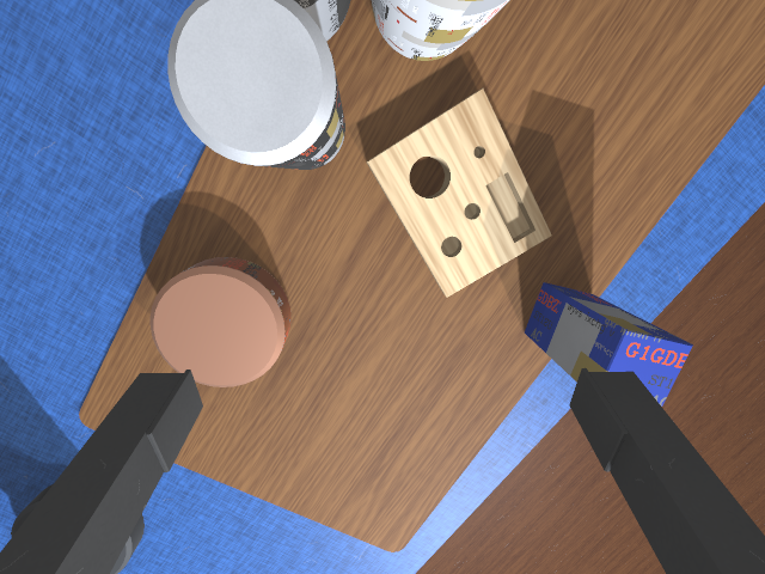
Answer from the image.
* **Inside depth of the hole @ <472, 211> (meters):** 0.009
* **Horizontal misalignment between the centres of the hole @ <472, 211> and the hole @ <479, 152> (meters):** 0.037
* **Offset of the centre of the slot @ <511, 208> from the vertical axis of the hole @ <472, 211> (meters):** 0.026
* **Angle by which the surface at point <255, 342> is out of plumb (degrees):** 90
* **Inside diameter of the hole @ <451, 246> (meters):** 0.014
